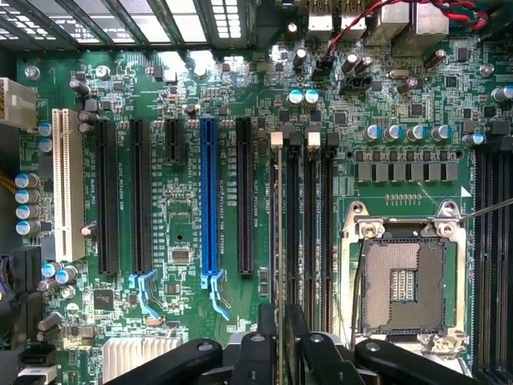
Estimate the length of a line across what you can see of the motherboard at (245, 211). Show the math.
Physical span ≈ 27.0 cm
Edges: (20, 218), (474, 204)
Span in pixels = √((474 − 20)² + (218 − 204)²) = 454 px
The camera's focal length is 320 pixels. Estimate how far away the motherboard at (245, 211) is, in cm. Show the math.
Depth = focal length × physical span ÷ span in pixels = 320 × 27.0 ÷ 454 = 19.0 cm
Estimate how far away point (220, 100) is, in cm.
18.8
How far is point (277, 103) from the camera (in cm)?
18.8
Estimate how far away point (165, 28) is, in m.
0.163
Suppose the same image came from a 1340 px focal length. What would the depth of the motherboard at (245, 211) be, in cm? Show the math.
Depth = focal length × physical span ÷ span in pixels = 1340 × 27.0 ÷ 454 = 79.7 cm
